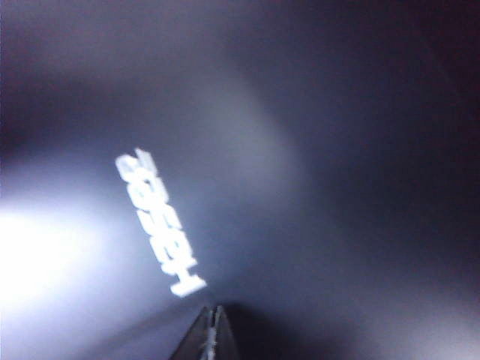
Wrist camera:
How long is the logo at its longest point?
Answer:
Approx. 5.1 cm
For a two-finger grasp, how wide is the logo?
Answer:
Approx. 1.2 cm
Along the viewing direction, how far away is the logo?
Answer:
Approx. 11.7 cm
